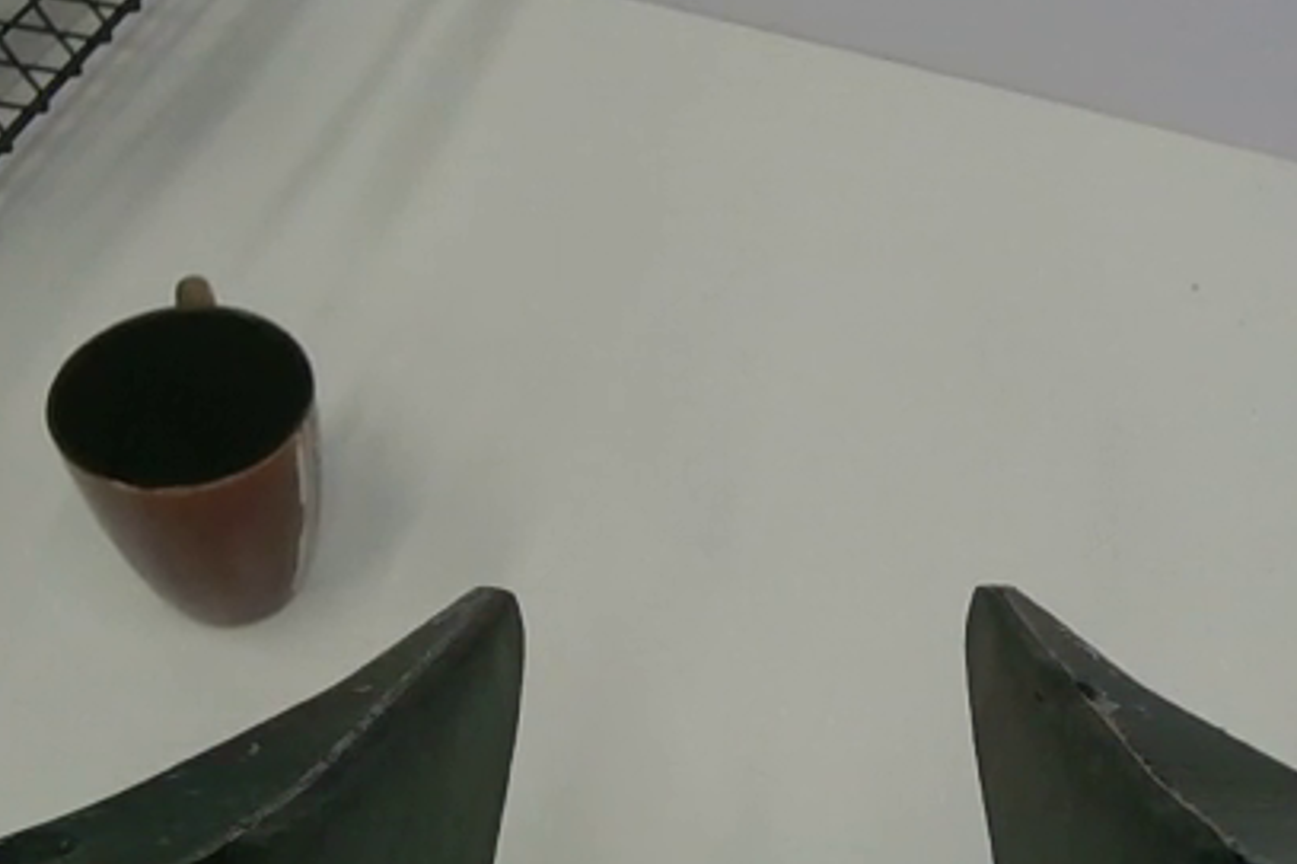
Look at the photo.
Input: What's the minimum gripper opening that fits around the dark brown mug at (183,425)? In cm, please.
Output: 6.3 centimetres
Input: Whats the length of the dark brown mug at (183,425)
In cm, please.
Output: 9.0 centimetres
